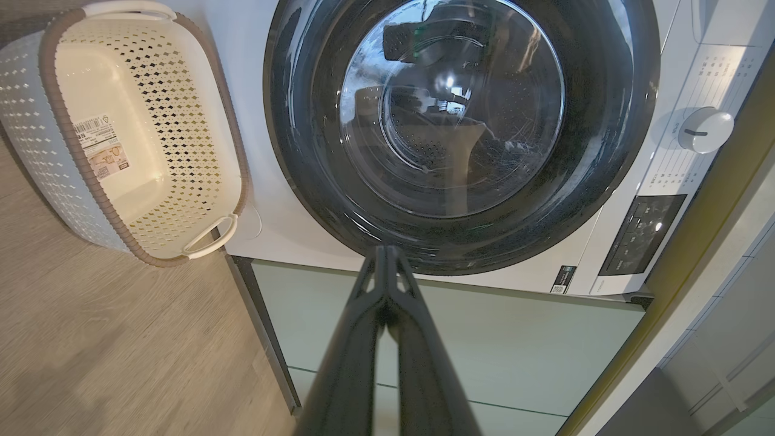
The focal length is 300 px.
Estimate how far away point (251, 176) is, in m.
0.528
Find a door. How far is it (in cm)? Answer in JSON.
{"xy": [460, 121], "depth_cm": 41.8}
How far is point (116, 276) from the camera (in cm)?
44.6
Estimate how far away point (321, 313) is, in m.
0.691
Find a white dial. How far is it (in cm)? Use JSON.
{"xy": [704, 129], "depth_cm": 33.9}
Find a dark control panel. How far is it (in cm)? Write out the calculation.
Pixel: (642, 232)
Edge pixels: (618, 275), (661, 196)
Span in the image = √((661 − 618)² + (275 − 196)²) = 90 px
True span ≈ 13.9 cm
Depth = focal length × true span / span in the image = 300 × 13.9 / 90 = 46.3 cm
